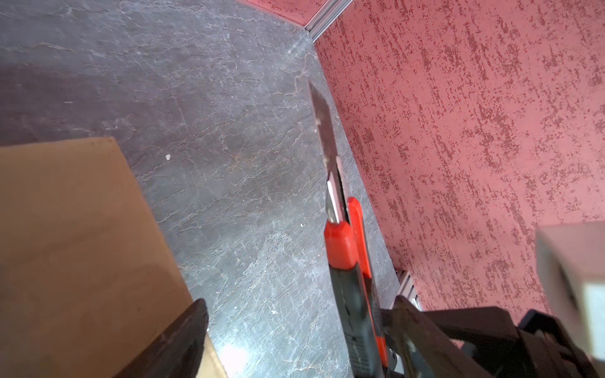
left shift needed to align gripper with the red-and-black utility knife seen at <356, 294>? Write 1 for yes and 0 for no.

0

